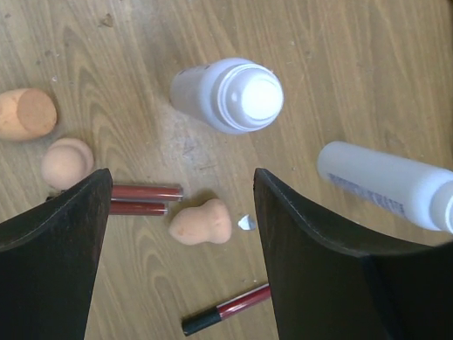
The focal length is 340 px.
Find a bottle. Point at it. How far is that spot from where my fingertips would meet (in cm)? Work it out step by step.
Where the fingertips would meet: at (181, 177), depth ≈ 14.9 cm
Bottle: at (428, 195), depth ≈ 22.0 cm
Ahead = object depth − fingertip depth = 22.0 − 14.9 = 7.1 cm
Right of the fingertips ≈ 15.8 cm
Down from the fingertips ≈ 2.1 cm
Straight-line distance = √(ahead² + right² + down²) = √(7.1² + 15.8² + 2.1²) = 17.4 cm
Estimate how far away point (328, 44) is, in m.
0.328
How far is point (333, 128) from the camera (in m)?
0.342
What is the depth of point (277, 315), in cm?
11.0
